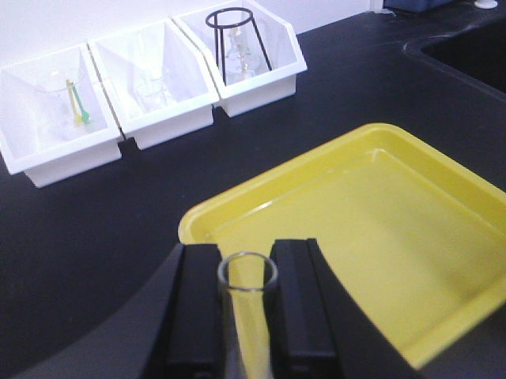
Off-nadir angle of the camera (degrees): 45
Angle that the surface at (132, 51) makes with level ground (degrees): 87
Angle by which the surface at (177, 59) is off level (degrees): 80
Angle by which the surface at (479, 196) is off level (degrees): 72
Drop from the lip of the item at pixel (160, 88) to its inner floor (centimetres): 10
